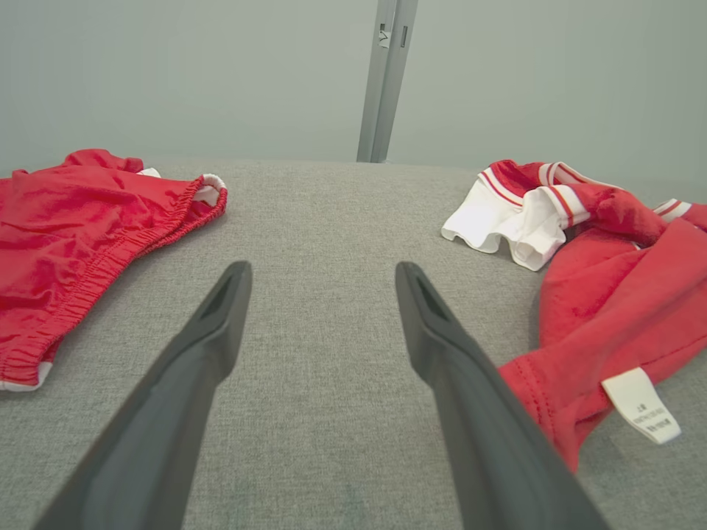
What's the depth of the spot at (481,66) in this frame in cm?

72.0cm.

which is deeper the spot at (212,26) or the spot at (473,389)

The spot at (212,26).

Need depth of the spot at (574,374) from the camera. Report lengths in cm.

16.2cm.

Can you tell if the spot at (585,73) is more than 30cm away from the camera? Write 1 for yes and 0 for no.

1

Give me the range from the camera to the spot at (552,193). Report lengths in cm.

30.2cm.

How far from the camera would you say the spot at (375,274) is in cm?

26.8cm.

